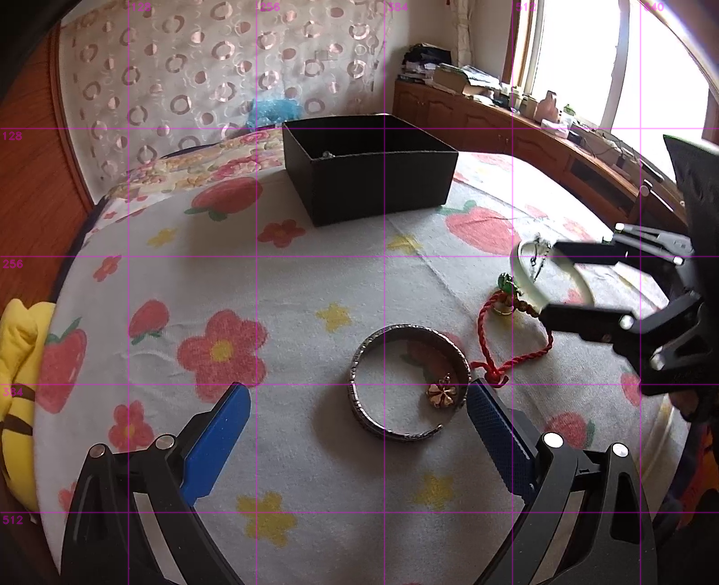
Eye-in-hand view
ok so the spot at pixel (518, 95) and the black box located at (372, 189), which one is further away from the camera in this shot spot at pixel (518, 95)
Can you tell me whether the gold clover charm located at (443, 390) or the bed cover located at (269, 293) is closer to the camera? gold clover charm
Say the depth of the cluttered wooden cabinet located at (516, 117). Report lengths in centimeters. 102.6
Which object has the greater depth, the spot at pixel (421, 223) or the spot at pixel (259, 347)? spot at pixel (421, 223)
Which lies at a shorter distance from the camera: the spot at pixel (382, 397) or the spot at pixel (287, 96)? spot at pixel (382, 397)
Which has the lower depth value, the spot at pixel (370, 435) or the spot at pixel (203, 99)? spot at pixel (370, 435)
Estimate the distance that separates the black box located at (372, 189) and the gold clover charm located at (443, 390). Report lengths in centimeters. 15.1
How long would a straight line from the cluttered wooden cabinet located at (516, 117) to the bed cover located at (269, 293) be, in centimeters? 157.7
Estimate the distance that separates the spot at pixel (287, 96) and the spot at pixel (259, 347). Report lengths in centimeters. 208.3
